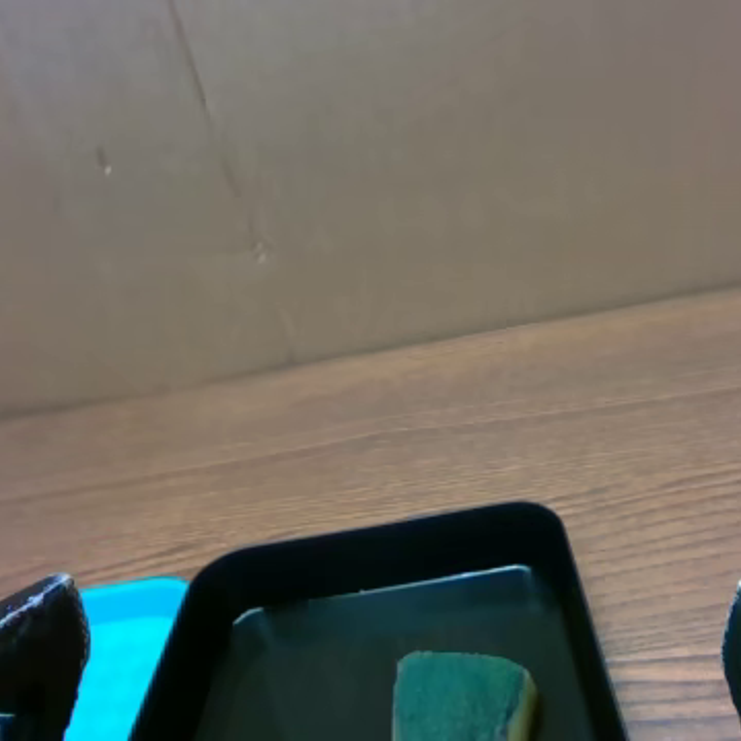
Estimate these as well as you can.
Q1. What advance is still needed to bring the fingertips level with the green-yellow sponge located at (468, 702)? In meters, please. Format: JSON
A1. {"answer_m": 0.106}

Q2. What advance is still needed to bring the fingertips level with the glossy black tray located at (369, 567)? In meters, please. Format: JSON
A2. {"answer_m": 0.201}

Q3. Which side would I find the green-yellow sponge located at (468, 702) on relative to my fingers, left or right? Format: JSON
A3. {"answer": "right"}

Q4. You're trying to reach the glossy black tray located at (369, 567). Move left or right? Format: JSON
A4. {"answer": "left"}

